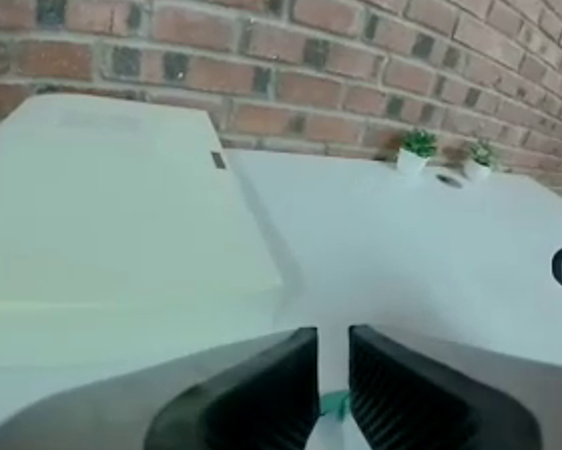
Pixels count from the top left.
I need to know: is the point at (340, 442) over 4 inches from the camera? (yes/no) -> Yes.
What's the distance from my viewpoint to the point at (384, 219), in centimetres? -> Close to 38.9 centimetres.
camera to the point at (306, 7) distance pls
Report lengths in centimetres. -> That's 35.5 centimetres.
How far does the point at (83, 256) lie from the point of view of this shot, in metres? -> 0.172 metres.
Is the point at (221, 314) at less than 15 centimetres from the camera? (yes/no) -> No.
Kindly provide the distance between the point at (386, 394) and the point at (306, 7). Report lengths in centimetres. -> ~44.4 centimetres
